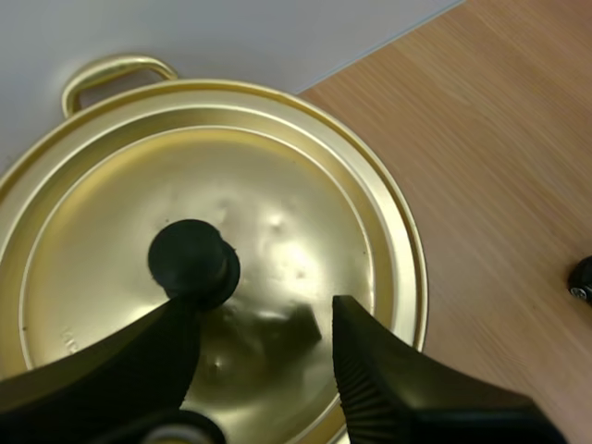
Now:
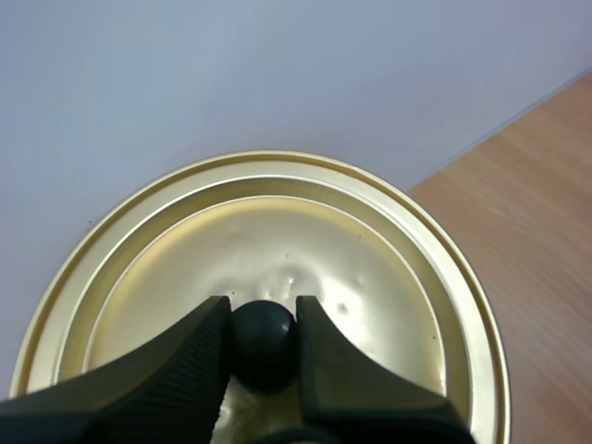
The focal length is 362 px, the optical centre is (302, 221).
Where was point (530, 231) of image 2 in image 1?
[488, 119]
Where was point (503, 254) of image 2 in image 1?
[457, 144]
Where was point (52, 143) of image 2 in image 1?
out of view
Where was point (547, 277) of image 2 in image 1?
[502, 171]
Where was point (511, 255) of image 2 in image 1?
[466, 145]
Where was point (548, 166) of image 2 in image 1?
[514, 47]
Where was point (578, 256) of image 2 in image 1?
[536, 149]
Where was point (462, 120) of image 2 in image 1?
out of view
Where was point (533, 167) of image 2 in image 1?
[497, 48]
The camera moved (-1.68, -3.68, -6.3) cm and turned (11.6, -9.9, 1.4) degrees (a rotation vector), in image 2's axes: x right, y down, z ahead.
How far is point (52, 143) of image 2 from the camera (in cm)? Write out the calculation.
Match in image 1: out of view, so can't triangulate
Depth by eye: about 14.6 cm
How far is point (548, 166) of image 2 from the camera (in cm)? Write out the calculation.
Match in image 1: (514, 47)
Lens distortion: small
Corrected for the turn = (514, 47) rotated by (-11.6, 9.9, -1.4) degrees = (583, 109)
Shift in y = 109 - 166 = -57 px
Pixels from centre = 109 - 221 = -112 px
Depth = (focal length * move down - pixels from centre * move ahead) / shift = (362 * (-3.68) - (-112) * (-6.3)) / (-57) = (-1332.16 - 705.6) / (-57) = -2037.76 / (-57) = 35.8 cm
